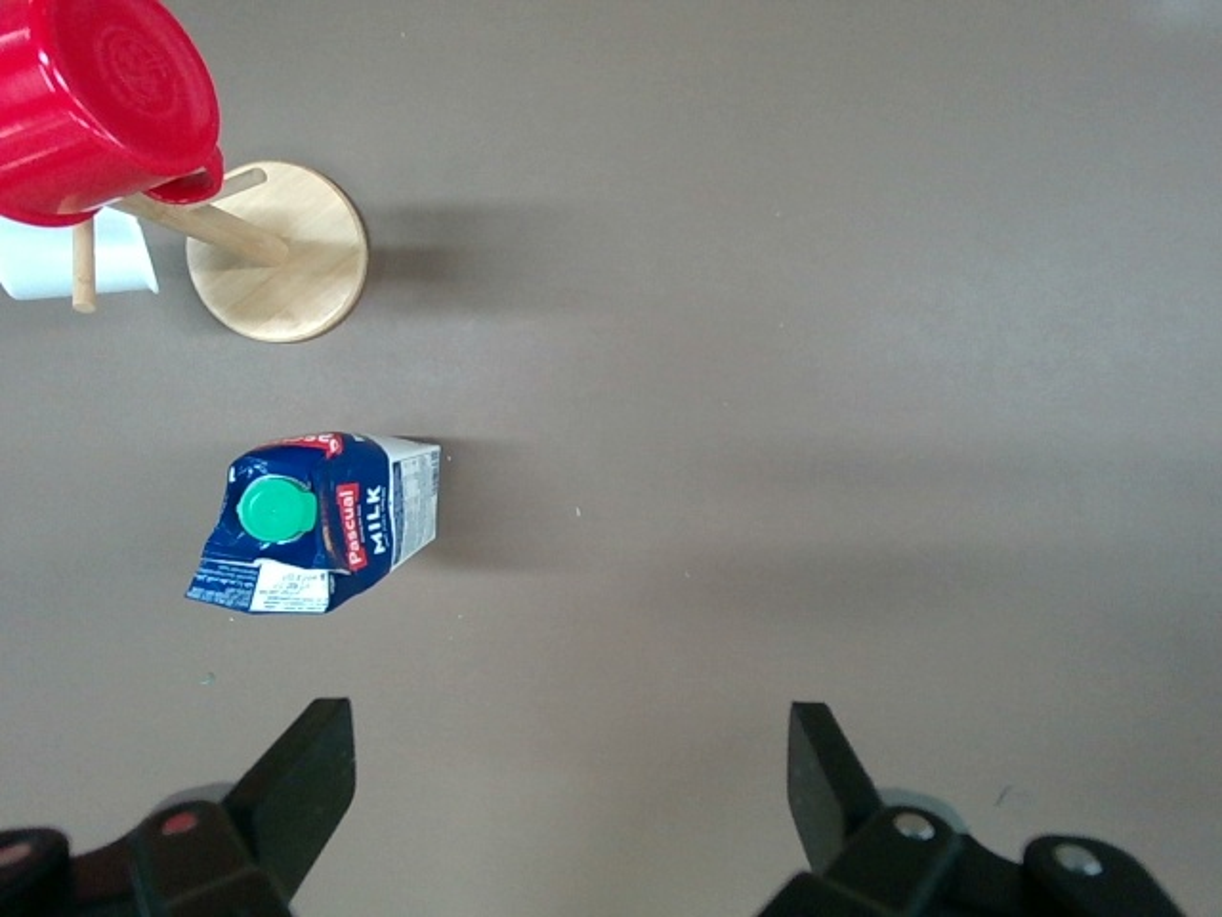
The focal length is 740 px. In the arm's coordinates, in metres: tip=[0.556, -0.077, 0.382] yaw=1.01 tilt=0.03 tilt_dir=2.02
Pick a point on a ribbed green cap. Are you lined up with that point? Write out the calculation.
Ribbed green cap: at (277, 507)
Where the gripper would land: (597, 516)
Gap right in the image ≈ -0.148 m
Gap up in the image ≈ 0.033 m
Image right, in the arm's axes = (cos(yaw), sin(yaw)) = (cos(1.01), sin(1.01)) = (0.532, 0.847)
Image up, in the arm's axes = (-sin(yaw), cos(yaw)) = (-0.847, 0.532)
Move = gap right × image right + gap up × image up = -0.148 × (0.532, 0.847) + 0.033 × (-0.847, 0.532) = (-0.107, -0.108) m
Target = tip + move = (0.556, -0.077) + (-0.107, -0.108) = (0.449, -0.185) m
Distance to move = √((-0.107)² + (-0.108)²) = 0.152 m
Lined up (within 0.02 m)? 0.152 ≥ 0.02, so no
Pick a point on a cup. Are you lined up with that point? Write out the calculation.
Cup: at (107, 94)
Where the gripper would land: (597, 516)
Gap right in the image ≈ -0.154 m
Gap up in the image ≈ 0.183 m
Image right, in the arm's axes = (cos(yaw), sin(yaw)) = (cos(1.01), sin(1.01)) = (0.532, 0.847)
Image up, in the arm's axes = (-sin(yaw), cos(yaw)) = (-0.847, 0.532)
Move = gap right × image right + gap up × image up = -0.154 × (0.532, 0.847) + 0.183 × (-0.847, 0.532) = (-0.237, -0.033) m
Target = tip + move = (0.556, -0.077) + (-0.237, -0.033) = (0.319, -0.110) m
Distance to move = √((-0.237)² + (-0.033)²) = 0.239 m
Lined up (within 0.02 m)? 0.239 ≥ 0.02, so no
